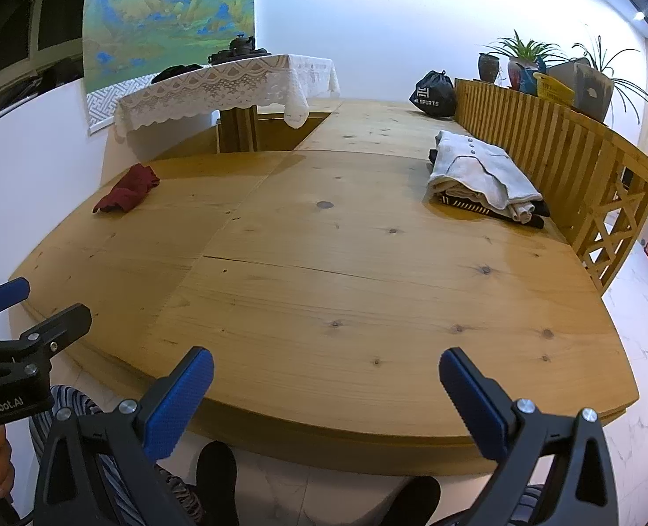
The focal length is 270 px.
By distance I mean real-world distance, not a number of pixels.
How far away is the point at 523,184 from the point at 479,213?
0.442 feet

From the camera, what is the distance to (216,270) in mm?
356

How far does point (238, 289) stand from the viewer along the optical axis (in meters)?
0.328

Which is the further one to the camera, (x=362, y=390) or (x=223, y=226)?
(x=223, y=226)

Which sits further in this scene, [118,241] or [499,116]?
[499,116]

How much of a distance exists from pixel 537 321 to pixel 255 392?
349 mm

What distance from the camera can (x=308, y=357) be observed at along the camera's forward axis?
0.257 meters

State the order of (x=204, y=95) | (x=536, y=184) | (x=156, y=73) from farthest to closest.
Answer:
(x=156, y=73) → (x=204, y=95) → (x=536, y=184)

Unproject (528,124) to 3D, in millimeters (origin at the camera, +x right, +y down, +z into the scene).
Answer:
(587, -407, 545)

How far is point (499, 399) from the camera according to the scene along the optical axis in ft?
0.219

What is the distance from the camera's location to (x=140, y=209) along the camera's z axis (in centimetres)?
52.4

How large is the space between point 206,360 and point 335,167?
1.935 feet

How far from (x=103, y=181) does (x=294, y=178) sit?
74.6 centimetres

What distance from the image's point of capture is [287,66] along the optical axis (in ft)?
1.857

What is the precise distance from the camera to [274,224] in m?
0.438

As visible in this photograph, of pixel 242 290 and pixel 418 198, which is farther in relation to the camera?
pixel 418 198

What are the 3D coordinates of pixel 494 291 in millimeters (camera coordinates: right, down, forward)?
(229, 36, 314)

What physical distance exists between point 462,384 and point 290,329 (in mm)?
219

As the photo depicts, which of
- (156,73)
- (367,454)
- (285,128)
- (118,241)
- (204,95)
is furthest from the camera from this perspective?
(285,128)

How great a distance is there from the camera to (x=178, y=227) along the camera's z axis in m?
0.448

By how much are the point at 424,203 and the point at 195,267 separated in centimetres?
41.1

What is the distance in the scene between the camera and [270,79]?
0.594 m

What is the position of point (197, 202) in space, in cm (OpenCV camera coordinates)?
(-26.6, -12.9, 52.0)
